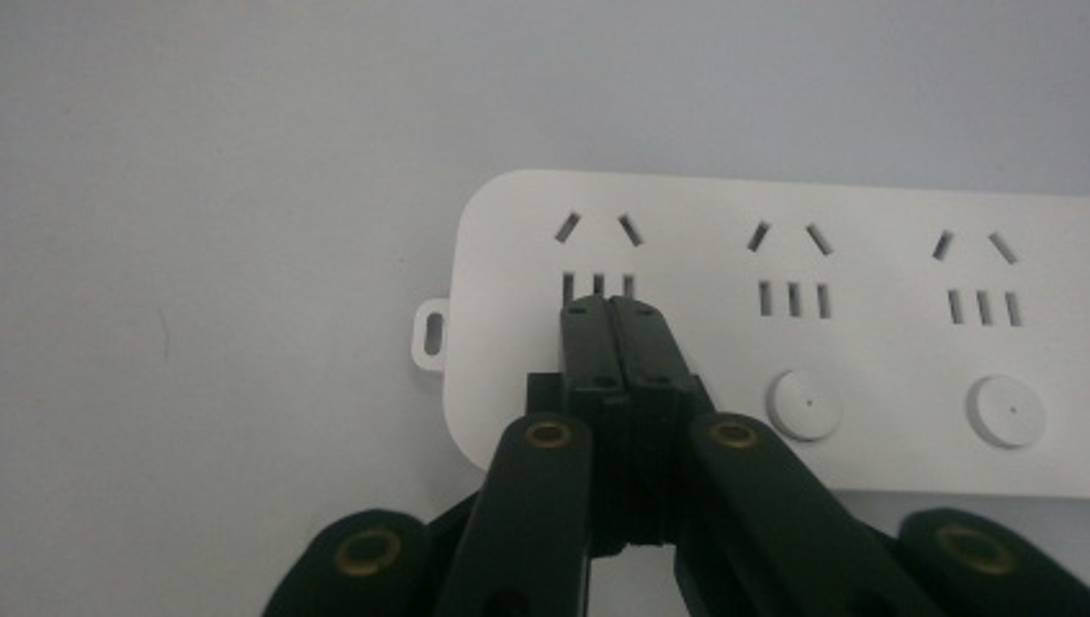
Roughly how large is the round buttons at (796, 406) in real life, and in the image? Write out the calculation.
Actual span ≈ 1.4 cm
Edge pixels: (769, 406), (839, 406)
Span in pixels = 839 - 769 = 70 px
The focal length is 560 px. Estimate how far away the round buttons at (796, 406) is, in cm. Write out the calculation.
Distance from the camera = focal length × actual span / span in pixels = 560 × 1.4 / 70 = 11.2 cm
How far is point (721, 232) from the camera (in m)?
0.123
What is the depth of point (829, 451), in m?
0.110
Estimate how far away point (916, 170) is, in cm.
16.6
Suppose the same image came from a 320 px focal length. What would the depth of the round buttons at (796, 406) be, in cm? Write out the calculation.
Distance from the camera = focal length × actual span / span in pixels = 320 × 1.4 / 70 = 6.4 cm
